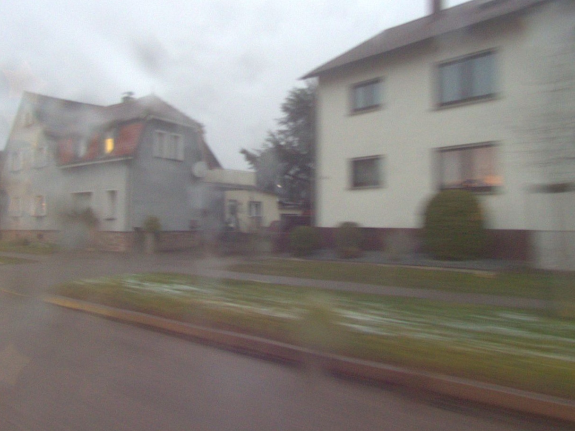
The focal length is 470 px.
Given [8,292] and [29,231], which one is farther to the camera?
[29,231]

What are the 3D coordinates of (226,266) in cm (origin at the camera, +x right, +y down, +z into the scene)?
(-208, 166, 1570)

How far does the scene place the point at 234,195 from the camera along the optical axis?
35387 millimetres

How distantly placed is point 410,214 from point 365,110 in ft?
13.7

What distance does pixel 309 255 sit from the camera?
1642 cm

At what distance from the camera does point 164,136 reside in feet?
79.7

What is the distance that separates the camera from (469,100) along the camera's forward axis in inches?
601

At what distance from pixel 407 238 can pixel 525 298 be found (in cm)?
652

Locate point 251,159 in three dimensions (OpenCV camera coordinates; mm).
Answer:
(-3433, -5133, 44197)

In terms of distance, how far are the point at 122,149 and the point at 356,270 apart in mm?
14358

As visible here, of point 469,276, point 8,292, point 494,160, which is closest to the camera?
point 8,292

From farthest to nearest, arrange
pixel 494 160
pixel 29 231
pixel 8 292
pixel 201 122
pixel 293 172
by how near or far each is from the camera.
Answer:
pixel 293 172
pixel 29 231
pixel 201 122
pixel 494 160
pixel 8 292

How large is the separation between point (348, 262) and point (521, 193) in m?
5.21

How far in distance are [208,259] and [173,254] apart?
403cm

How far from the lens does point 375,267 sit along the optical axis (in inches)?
536

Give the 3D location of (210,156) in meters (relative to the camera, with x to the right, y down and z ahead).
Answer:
(-4.36, -3.23, 26.42)

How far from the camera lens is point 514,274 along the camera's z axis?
471 inches

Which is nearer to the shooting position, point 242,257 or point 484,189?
point 484,189

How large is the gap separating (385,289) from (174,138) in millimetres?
17435

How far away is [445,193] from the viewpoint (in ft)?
44.7

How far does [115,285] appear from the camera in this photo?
9464mm

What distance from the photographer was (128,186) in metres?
22.3

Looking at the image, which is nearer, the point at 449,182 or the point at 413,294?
the point at 413,294
